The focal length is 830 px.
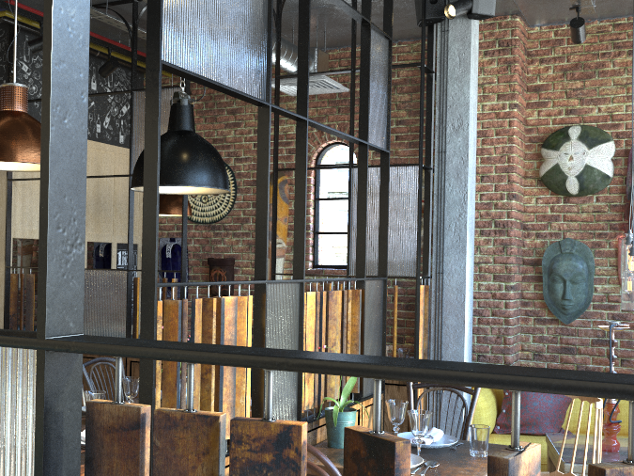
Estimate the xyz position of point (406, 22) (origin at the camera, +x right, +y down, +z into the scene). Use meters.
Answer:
(0.66, -1.62, 6.35)

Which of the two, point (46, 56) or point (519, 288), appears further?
point (519, 288)

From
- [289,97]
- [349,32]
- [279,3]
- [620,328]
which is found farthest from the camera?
[289,97]

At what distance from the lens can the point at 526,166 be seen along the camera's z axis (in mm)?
6427

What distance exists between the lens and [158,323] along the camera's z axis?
8.08ft

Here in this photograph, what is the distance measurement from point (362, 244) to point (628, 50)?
10.6 feet

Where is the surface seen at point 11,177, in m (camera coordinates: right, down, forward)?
(-2.34, -0.47, 6.23)

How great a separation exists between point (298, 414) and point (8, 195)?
3.77 m

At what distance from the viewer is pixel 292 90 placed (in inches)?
263

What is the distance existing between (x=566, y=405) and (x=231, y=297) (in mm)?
3517

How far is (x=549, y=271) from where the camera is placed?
20.5 ft

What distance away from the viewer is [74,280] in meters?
0.74

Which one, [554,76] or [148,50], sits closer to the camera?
[148,50]

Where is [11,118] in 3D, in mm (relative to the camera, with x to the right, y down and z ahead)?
(-1164, -457, 3099)

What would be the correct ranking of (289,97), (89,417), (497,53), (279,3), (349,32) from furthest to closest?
1. (289,97)
2. (349,32)
3. (497,53)
4. (279,3)
5. (89,417)

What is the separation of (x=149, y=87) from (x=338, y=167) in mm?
2737

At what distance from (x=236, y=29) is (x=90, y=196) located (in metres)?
4.56

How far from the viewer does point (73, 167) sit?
736 millimetres

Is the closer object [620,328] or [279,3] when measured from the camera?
[620,328]

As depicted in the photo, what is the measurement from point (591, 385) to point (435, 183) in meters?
4.67

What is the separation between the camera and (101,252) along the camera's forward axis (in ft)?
23.9

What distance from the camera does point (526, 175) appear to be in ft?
21.1

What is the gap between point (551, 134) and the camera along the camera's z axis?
628 centimetres
